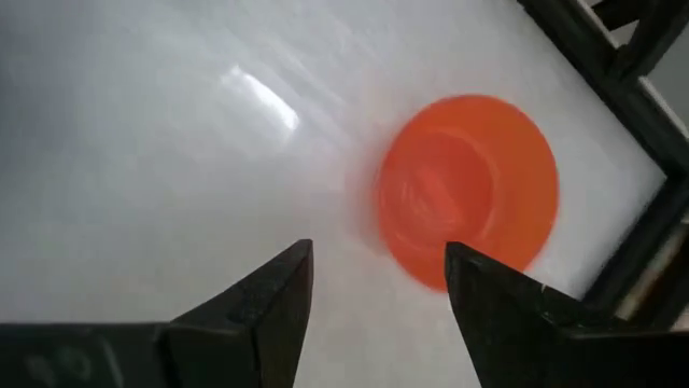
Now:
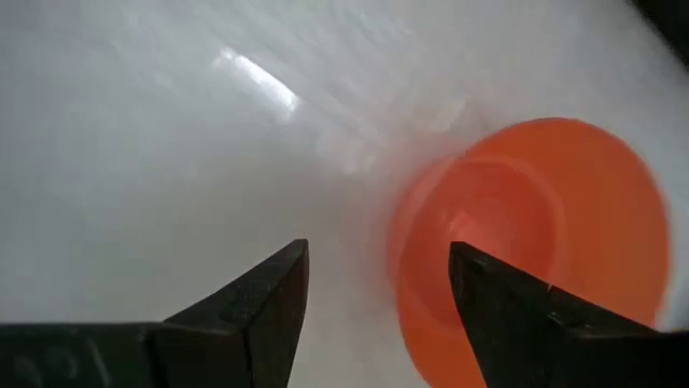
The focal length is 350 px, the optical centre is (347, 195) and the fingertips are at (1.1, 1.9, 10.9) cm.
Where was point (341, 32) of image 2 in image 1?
[330, 46]
